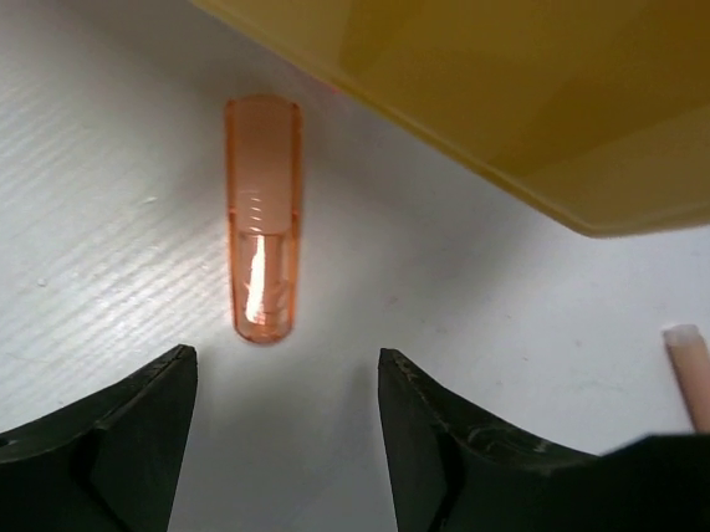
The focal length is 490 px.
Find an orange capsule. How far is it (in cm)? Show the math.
Position in the image: (262, 224)
Edge pixels: (263, 95), (263, 344)
Apparent size = 344 − 95 = 249 px
Real size ≈ 8.8 cm
Depth = focal length × real size / apparent size = 490 × 8.8 / 249 = 17.3 cm
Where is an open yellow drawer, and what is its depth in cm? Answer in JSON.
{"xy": [474, 87], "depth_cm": 7.5}
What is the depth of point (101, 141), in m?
0.17
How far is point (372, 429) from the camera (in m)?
0.18
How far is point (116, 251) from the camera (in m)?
0.17
